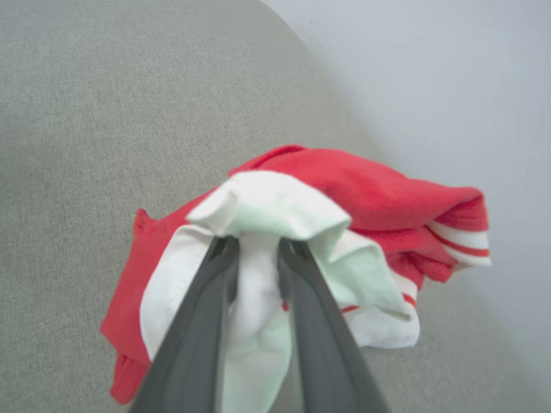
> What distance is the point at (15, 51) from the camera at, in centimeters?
28.3 cm.
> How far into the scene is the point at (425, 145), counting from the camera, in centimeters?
52.9 cm.
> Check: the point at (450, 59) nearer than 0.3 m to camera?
No.
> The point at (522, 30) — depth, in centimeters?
37.3 cm.
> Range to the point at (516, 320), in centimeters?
46.4 cm.
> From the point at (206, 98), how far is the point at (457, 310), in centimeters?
35.9 cm.
